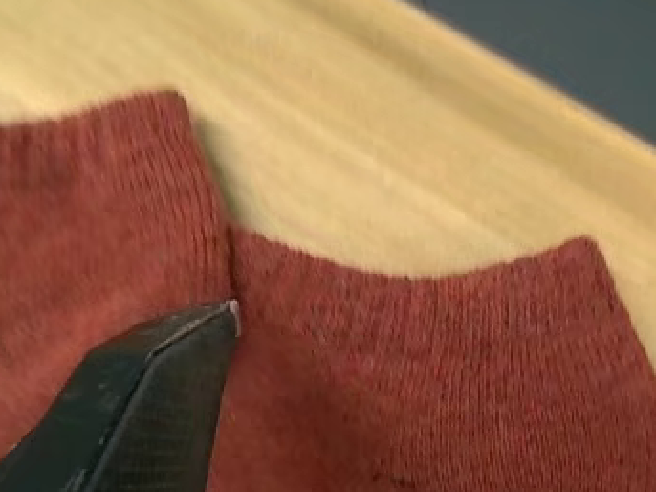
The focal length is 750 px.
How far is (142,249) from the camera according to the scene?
0.139m

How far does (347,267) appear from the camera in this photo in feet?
0.453

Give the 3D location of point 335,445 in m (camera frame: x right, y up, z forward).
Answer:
(0.001, -0.033, 0.125)

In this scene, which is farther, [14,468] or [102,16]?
[102,16]

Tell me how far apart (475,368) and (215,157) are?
6.4 centimetres

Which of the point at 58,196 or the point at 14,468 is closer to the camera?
the point at 14,468

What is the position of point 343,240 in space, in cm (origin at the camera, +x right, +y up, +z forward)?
(0.3, 0.1, 14.0)

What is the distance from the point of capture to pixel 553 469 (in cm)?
12.1

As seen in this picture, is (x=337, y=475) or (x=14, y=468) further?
(x=337, y=475)

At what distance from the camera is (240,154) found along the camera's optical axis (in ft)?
0.489

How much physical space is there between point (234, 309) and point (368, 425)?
0.119 ft

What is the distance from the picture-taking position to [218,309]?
0.101m

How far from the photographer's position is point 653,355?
12.8cm

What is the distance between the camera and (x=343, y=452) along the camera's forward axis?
124 mm

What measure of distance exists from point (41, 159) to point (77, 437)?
0.092 meters

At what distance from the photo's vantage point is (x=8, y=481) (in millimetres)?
66

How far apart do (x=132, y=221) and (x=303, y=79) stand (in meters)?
0.044

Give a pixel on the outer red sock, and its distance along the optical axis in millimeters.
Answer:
(435, 435), 125 millimeters
